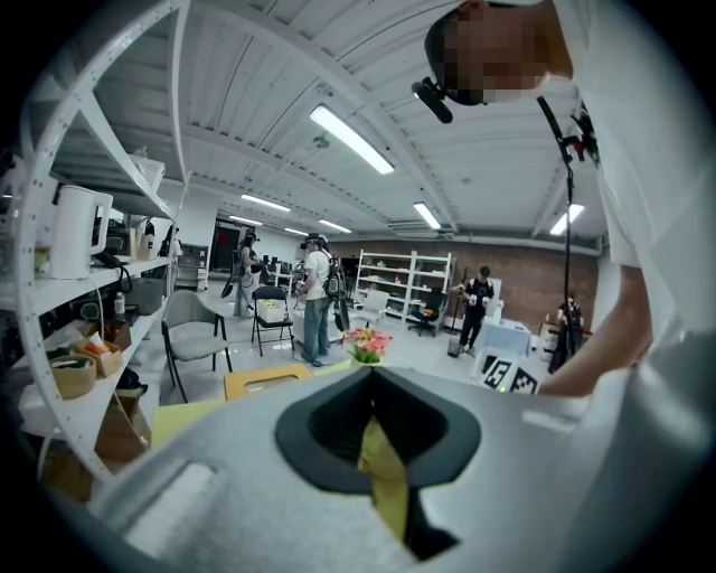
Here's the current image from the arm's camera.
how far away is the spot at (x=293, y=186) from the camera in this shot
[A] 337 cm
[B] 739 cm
A
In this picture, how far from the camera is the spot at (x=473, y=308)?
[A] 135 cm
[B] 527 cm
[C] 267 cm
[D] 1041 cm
C
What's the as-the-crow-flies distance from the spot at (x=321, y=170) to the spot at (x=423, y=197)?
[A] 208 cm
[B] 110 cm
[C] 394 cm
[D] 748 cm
A
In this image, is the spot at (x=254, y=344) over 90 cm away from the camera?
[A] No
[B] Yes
B
